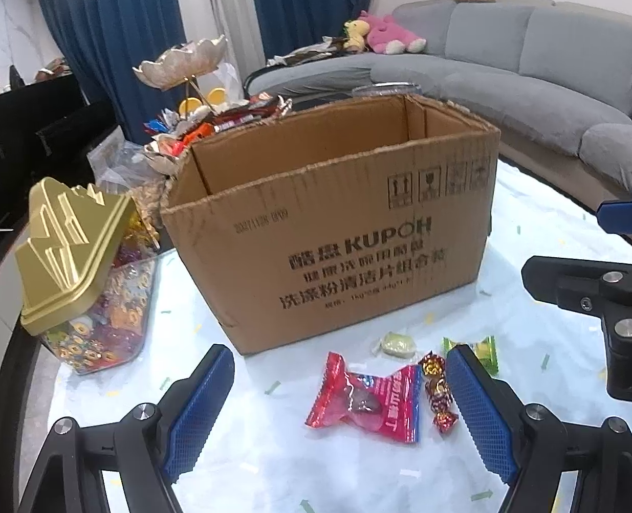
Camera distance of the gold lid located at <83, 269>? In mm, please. 237mm
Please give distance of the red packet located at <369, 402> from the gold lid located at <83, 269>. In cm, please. 27.2cm
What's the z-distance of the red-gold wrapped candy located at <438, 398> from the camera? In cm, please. 18.6cm
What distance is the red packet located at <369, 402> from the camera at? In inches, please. 7.4in
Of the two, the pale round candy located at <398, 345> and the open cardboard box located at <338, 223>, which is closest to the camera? The open cardboard box
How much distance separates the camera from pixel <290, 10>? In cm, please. 202.1cm
